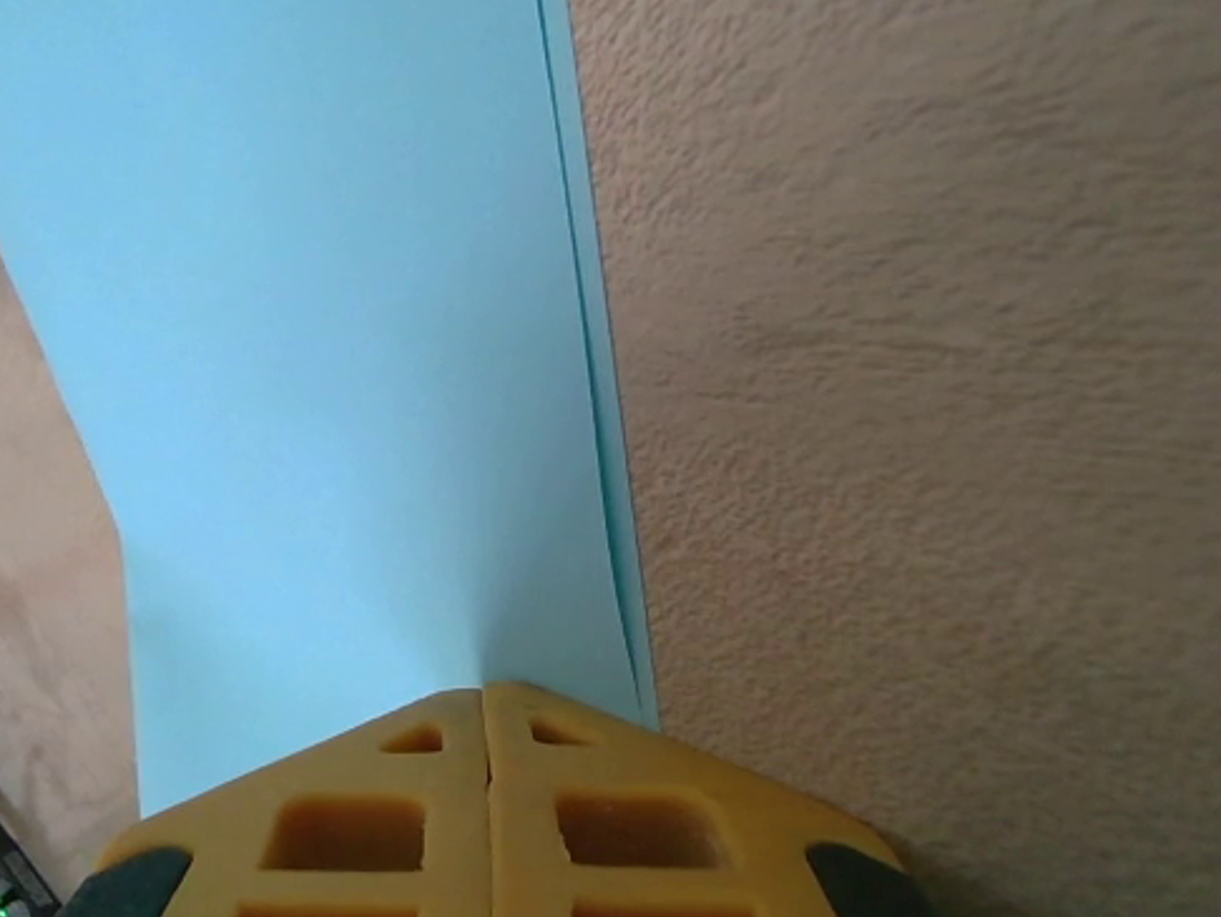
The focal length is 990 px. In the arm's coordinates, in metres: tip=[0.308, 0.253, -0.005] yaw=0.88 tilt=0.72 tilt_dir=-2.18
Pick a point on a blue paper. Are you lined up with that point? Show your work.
Blue paper: at (229, 16)
Where the gripper would land, going straight down: (506, 730)
Offset right in the picture ≈ -0.025 m
Offset up in the picture ≈ 0.062 m
Picture right, in the arm's axes = (cos(yaw), sin(yaw)) = (cos(0.88), sin(0.88)) = (0.637, 0.771)
Picture up, in the arm's axes = (-sin(yaw), cos(yaw)) = (-0.771, 0.637)
Move = offset right × picture right + offset up × picture up = -0.025 × (0.637, 0.771) + 0.062 × (-0.771, 0.637) = (-0.064, 0.020) m
New position = tip + move = (0.308, 0.253) + (-0.064, 0.020) = (0.244, 0.273) m
Distance to move = √((-0.064)² + 0.020²) = 0.067 m
Lined up (within 0.02 m)? 0.067 ≥ 0.02, so no
